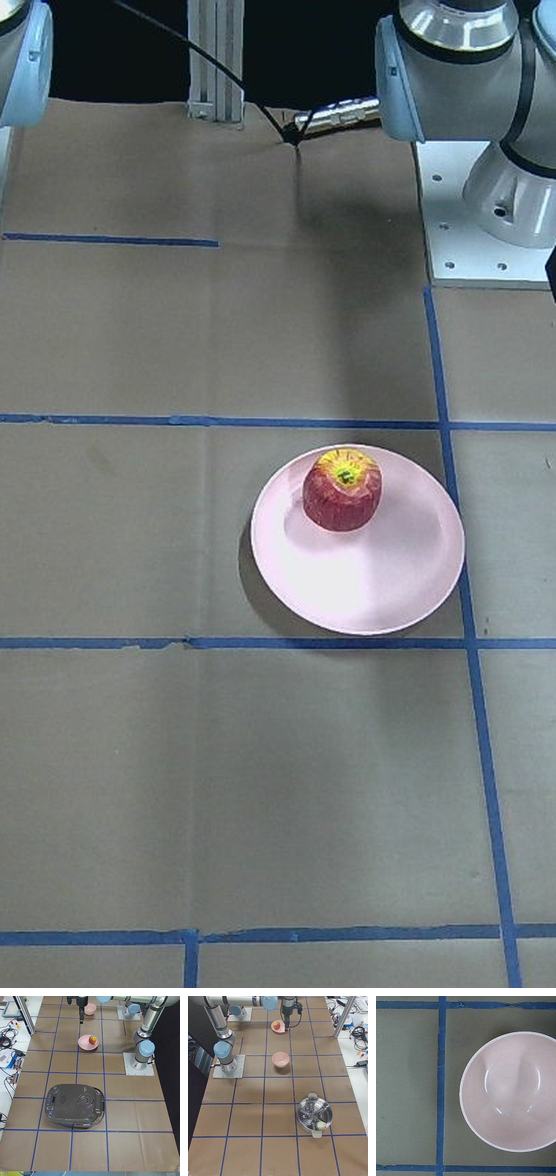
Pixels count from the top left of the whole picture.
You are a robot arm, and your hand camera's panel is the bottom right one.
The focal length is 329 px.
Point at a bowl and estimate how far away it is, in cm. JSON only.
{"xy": [523, 1092], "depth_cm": 45.9}
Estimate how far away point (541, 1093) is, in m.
0.452
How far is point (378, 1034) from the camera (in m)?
0.450
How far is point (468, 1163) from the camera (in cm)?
48.6
